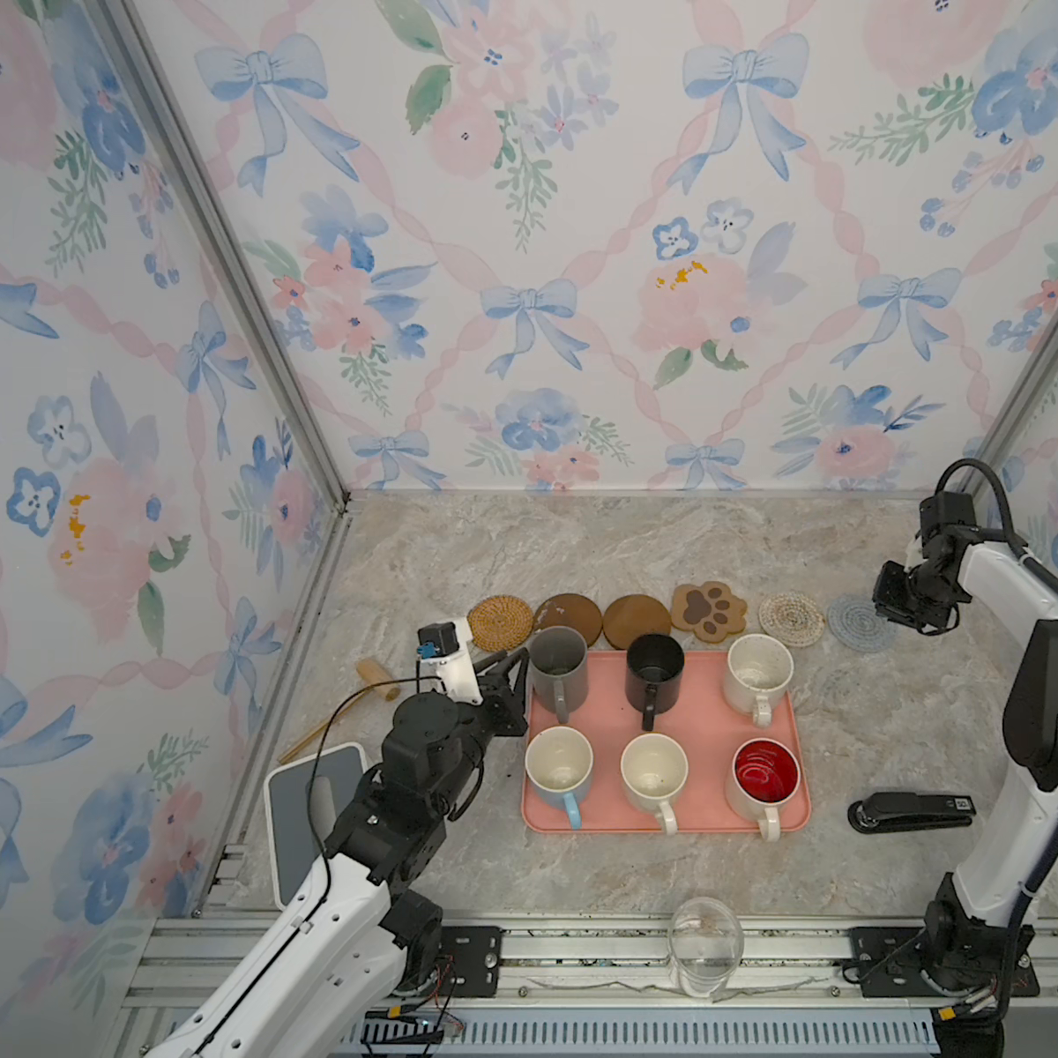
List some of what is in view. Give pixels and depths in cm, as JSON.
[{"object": "cork paw print coaster", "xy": [711, 611], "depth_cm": 106.2}, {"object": "plain brown wooden coaster", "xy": [626, 618], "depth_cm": 105.0}, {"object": "brown wooden coaster white streak", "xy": [572, 611], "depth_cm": 105.8}, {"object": "black ceramic mug", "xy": [653, 665], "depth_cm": 93.8}, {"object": "grey ceramic mug", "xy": [559, 654], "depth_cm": 90.3}, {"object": "cream mug blue handle", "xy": [560, 761], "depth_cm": 87.4}]
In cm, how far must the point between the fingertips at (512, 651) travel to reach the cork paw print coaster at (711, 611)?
39.5
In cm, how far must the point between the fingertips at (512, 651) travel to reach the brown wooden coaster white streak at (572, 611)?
28.4
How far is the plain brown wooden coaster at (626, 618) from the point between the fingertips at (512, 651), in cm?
30.3
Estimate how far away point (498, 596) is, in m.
1.085
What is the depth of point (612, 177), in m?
0.854
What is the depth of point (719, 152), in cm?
83.2
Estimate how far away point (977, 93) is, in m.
0.778
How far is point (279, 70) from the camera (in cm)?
75.5
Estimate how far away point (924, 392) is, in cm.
109.9
